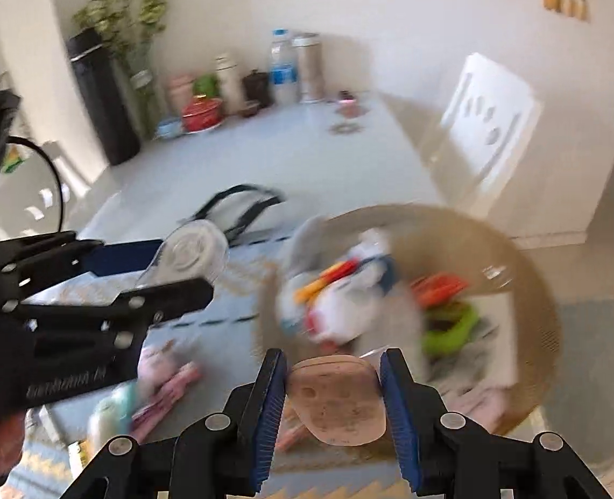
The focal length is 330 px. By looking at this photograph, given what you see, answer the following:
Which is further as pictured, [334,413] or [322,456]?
[322,456]

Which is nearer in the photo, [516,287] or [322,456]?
[322,456]

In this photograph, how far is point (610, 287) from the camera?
1.088m

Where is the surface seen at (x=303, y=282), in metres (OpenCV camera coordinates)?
(-0.003, 0.029, 0.284)

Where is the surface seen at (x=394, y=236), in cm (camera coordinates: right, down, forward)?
(9.5, -1.5, 35.4)

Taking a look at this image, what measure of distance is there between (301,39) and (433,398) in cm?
87.8

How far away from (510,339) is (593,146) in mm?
1300

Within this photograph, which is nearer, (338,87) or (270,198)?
(270,198)

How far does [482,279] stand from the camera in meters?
0.304

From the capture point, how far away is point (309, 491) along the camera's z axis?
0.721 ft

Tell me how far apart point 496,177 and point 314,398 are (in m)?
0.565

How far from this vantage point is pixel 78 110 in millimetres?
693

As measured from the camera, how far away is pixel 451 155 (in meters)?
0.739

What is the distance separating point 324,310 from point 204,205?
0.350 meters

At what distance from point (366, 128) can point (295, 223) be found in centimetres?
35.1

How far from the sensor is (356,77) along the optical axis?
2.821 feet

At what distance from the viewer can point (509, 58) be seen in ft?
2.533

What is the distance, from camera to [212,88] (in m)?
0.811

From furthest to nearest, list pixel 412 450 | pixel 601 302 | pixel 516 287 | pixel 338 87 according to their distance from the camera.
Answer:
pixel 338 87
pixel 601 302
pixel 516 287
pixel 412 450

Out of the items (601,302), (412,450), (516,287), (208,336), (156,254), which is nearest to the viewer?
(412,450)

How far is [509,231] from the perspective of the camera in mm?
1265

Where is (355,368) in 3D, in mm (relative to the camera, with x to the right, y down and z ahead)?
(17, 43, 114)

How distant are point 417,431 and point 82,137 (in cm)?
101.3
